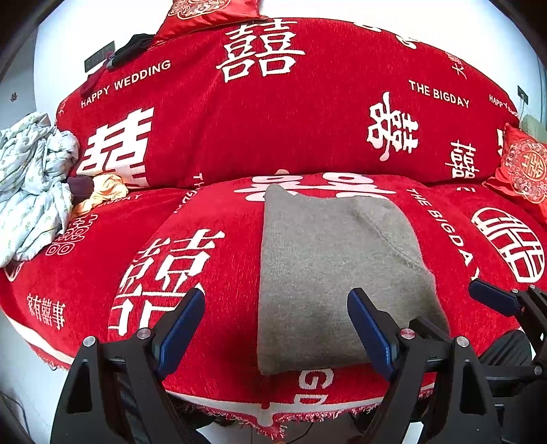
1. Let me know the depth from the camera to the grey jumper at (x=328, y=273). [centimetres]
Approx. 21.1 centimetres
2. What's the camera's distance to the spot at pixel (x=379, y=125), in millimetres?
Approx. 490 millimetres
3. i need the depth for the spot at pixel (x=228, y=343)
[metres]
Approx. 0.216 metres
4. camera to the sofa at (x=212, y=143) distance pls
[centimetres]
Approx. 53.9 centimetres
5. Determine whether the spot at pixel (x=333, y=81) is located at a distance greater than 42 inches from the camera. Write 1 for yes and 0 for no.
0
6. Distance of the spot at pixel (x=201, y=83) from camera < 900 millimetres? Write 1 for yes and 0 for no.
1
